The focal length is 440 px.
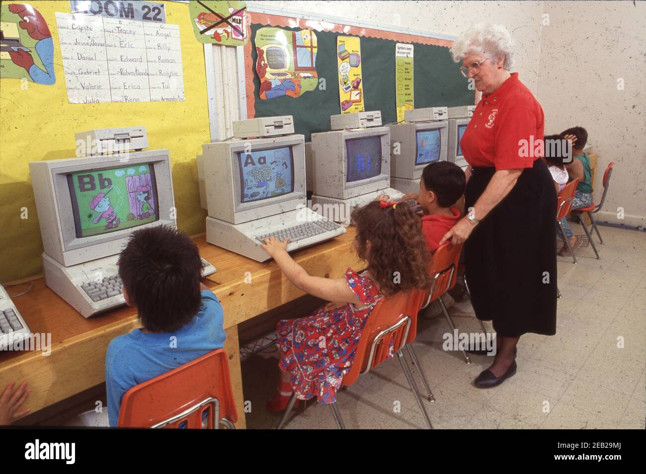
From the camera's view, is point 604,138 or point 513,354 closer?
point 513,354

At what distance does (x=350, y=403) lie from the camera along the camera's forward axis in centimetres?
206

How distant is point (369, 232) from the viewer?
4.83 feet

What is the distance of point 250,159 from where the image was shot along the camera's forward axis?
1.76 m

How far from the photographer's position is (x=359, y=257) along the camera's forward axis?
1530mm

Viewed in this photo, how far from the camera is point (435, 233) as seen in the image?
1.94 m

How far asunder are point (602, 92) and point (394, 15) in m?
2.73

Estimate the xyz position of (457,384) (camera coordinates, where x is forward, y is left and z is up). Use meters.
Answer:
(2.17, -0.66, -0.73)

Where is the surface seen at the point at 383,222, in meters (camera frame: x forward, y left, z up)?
(1.44, -0.20, 0.05)

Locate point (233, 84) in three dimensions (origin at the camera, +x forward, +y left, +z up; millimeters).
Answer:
(2152, 436, 742)

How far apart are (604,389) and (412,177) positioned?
4.70 ft

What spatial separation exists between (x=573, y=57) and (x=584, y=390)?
153 inches

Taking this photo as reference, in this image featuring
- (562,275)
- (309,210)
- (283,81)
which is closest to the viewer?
(309,210)

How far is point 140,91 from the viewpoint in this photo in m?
1.82

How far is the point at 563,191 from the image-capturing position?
125 inches

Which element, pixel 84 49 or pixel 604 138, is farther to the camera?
pixel 604 138

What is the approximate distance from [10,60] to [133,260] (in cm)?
97

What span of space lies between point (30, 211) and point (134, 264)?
83cm

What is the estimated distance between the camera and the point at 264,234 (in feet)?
5.72

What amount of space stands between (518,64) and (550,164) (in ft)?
5.65

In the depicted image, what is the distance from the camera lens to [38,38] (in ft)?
5.00

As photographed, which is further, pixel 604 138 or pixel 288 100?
pixel 604 138

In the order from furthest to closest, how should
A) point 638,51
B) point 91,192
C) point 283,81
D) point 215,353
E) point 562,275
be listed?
point 638,51 → point 562,275 → point 283,81 → point 91,192 → point 215,353
